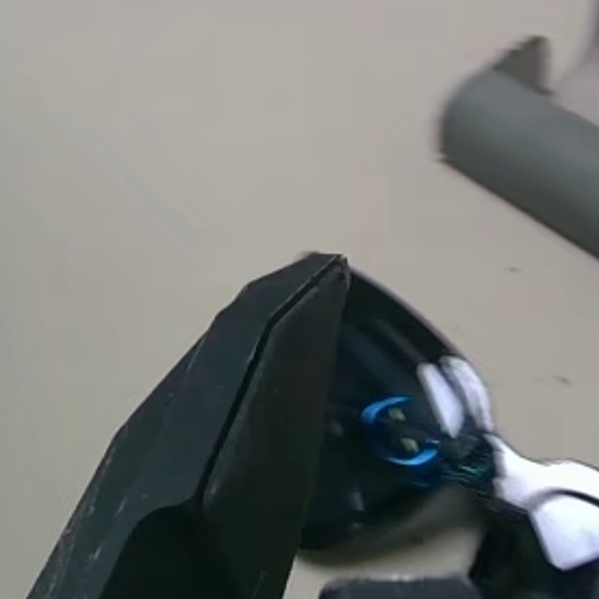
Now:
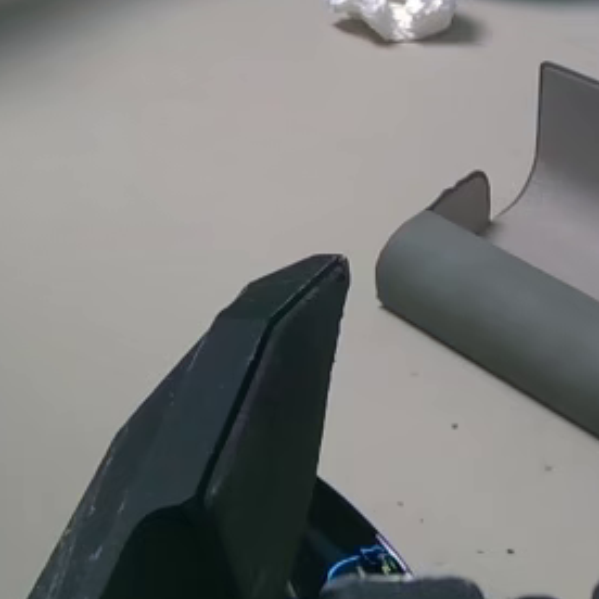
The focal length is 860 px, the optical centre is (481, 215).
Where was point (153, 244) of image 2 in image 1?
[222, 91]
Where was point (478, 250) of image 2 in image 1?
[539, 108]
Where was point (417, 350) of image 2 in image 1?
[476, 201]
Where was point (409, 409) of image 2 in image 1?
[467, 252]
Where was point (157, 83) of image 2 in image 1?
out of view
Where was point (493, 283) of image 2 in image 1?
[554, 138]
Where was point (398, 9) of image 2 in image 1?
out of view
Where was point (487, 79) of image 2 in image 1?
out of view
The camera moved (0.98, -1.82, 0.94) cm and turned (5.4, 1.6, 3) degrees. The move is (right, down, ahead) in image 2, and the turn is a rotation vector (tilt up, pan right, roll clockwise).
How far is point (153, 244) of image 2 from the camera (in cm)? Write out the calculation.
In image 1: (222, 91)
Lens distortion: small
Corrected for the turn = (222, 91) rotated by (-5.4, -1.6, -3) degrees = (194, 186)
Shift in y = 186 - 244 = -58 px
Pixels from centre = 186 - 215 = -29 px
Depth = (focal length * move down - pixels from centre * move ahead) / shift = (860 * (-1.82) - (-29) * 0.94) / (-58) = (-1565.2 - (-27.26)) / (-58) = -1537.94 / (-58) = 26.5 cm
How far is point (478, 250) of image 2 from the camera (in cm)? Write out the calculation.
In image 1: (539, 108)
Lens distortion: small
Corrected for the turn = (539, 108) rotated by (-5.4, -1.6, -3) degrees = (511, 187)
Shift in y = 187 - 250 = -63 px
Pixels from centre = 187 - 215 = -28 px
Depth = (focal length * move down - pixels from centre * move ahead) / shift = (860 * (-1.82) - (-28) * 0.94) / (-63) = (-1565.2 - (-26.32)) / (-63) = -1538.88 / (-63) = 24.4 cm
